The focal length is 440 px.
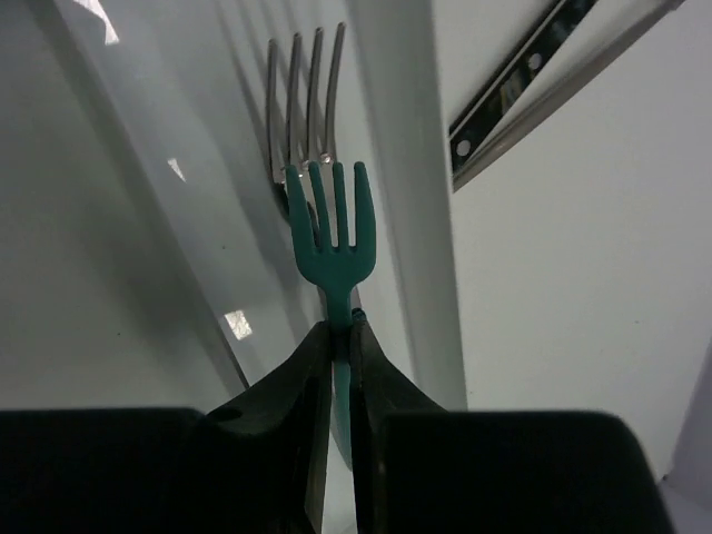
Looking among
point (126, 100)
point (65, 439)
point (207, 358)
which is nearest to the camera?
point (65, 439)

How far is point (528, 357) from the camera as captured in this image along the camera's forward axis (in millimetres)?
290

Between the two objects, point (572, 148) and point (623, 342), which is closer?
point (572, 148)

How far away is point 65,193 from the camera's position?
0.110 metres

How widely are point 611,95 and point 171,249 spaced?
0.754ft

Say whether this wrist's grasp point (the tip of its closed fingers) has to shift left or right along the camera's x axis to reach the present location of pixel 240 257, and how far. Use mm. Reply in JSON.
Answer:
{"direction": "left", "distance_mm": 33}

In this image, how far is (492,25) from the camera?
16.9 cm

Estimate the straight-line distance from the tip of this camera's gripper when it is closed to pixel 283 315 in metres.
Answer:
0.025

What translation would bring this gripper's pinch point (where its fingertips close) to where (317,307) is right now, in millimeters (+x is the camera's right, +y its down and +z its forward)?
(-10, -5, 19)

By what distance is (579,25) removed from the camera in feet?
0.594

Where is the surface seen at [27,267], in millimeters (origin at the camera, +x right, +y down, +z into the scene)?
(-85, -1, 112)

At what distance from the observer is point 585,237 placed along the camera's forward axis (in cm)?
27.1

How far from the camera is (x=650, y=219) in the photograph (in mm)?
314

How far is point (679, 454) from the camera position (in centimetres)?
70.1

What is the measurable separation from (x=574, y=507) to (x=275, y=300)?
13.4 centimetres

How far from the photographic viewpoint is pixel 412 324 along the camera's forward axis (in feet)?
0.667

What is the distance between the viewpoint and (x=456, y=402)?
205 mm

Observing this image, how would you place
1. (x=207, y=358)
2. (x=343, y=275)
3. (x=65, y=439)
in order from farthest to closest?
(x=207, y=358) > (x=343, y=275) > (x=65, y=439)

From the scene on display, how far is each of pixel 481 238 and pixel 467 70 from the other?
7.8cm

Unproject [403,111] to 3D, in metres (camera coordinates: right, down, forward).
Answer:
(0.015, -0.052, 0.143)

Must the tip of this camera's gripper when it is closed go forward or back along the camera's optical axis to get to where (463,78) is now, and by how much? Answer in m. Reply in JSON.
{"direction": "forward", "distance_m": 0.022}

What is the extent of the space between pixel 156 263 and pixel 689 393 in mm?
723

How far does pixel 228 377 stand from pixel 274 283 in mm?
40

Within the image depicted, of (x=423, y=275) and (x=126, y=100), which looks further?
(x=423, y=275)

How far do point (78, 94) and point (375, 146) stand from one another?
90 millimetres

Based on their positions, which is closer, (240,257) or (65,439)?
(65,439)

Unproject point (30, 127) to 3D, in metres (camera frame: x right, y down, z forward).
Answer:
(-0.076, -0.033, 0.101)
